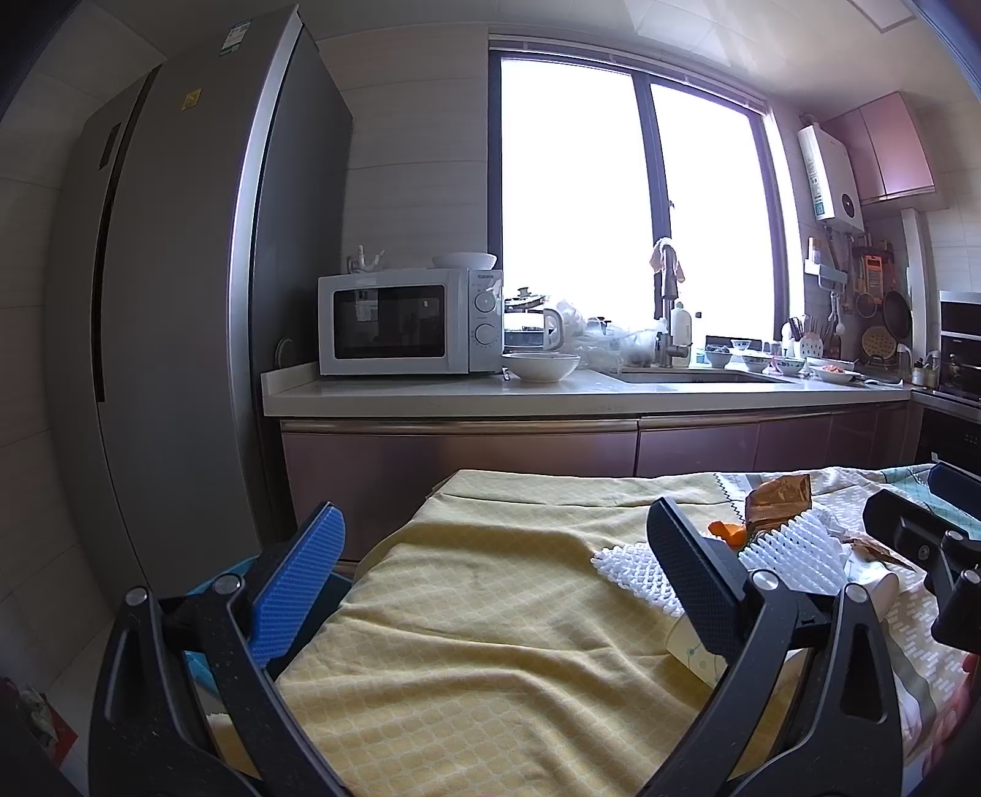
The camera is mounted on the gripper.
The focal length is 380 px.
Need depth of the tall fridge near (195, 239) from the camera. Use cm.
50.3 centimeters
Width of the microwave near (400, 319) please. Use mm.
244 millimeters
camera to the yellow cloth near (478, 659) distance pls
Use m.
0.196 meters
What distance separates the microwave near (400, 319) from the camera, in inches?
33.3 inches
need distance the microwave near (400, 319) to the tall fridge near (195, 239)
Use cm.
50.3 centimeters
